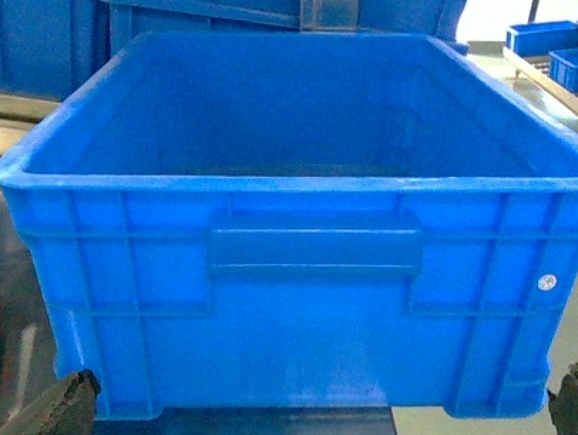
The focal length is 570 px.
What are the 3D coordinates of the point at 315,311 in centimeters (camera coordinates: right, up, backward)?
(1.5, -5.4, -32.3)

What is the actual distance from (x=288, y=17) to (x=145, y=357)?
0.53 metres

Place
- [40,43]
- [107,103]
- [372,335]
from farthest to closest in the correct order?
[40,43] > [107,103] > [372,335]

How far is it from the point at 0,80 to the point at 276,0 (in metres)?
0.43

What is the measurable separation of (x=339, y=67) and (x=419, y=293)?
409mm

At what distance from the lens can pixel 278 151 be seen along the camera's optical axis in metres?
0.71

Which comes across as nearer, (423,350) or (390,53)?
(423,350)

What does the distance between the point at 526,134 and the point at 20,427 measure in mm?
383

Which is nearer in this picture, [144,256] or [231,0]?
[144,256]

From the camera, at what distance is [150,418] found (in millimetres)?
351

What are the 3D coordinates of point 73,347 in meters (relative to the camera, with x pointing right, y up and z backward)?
(-0.128, -0.077, -0.327)

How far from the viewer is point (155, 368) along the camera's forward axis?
33.9 cm

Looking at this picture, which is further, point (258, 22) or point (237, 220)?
point (258, 22)

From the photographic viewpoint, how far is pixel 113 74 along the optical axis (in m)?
0.47

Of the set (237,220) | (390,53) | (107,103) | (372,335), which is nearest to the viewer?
(237,220)

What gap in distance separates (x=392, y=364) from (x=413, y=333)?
28 millimetres

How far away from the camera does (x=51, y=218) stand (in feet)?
0.94

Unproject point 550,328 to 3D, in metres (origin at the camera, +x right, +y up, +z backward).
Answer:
(0.160, -0.068, -0.349)

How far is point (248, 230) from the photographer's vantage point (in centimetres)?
29.0

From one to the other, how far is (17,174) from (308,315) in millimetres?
171

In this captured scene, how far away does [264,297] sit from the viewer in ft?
1.04

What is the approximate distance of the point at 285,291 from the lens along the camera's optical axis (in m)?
0.32

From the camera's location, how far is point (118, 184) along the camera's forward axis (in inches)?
10.86
